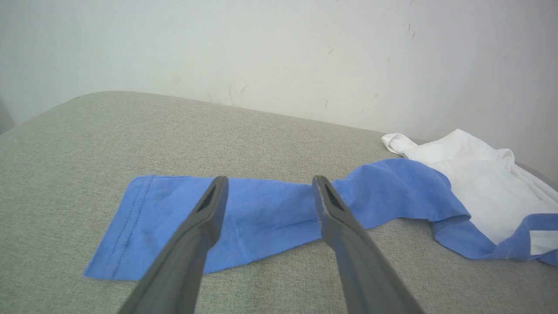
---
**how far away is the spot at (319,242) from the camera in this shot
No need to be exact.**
Approx. 8 inches

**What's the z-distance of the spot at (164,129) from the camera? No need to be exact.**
Approx. 12 inches

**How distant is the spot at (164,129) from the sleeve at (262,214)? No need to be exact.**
Approx. 8 inches

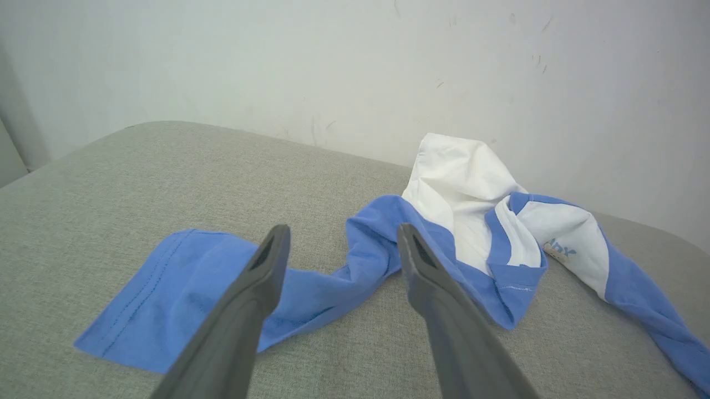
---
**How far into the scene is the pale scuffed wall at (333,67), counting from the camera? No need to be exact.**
Approx. 21 inches

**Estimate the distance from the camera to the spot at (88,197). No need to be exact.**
Approx. 10 inches

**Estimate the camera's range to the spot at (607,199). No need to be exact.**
Approx. 25 inches

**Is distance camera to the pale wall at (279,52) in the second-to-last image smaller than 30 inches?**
Yes

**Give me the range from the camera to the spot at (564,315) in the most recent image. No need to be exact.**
Approx. 9 inches

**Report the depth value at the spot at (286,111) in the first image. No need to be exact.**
Approx. 24 inches

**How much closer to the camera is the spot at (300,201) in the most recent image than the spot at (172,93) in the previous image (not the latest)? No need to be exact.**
12 inches

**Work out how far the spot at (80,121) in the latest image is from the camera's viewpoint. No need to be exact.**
Approx. 26 inches

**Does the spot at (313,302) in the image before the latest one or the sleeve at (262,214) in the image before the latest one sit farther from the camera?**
The sleeve at (262,214) in the image before the latest one

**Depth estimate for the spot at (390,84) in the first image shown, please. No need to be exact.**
Approx. 22 inches

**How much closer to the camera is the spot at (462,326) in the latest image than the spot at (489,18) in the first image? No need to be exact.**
15 inches

